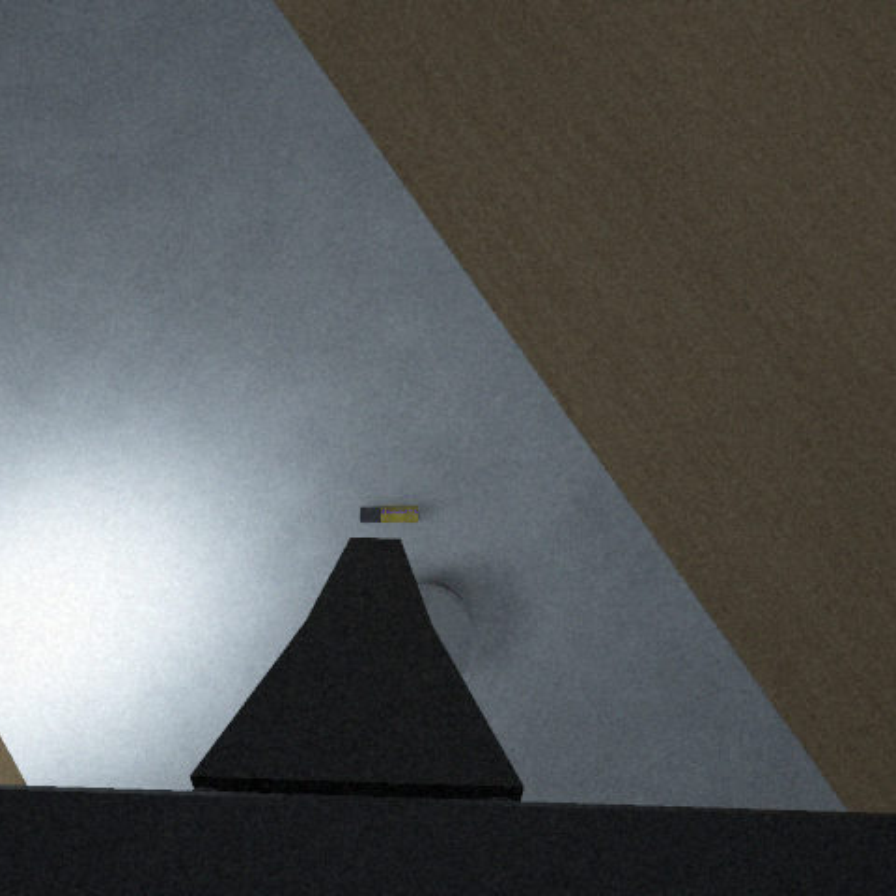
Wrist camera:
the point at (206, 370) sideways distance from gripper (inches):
left by 6.7
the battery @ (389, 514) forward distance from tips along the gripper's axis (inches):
9.3
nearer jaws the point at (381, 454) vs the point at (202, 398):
point at (381, 454)
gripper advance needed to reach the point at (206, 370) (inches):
12.4
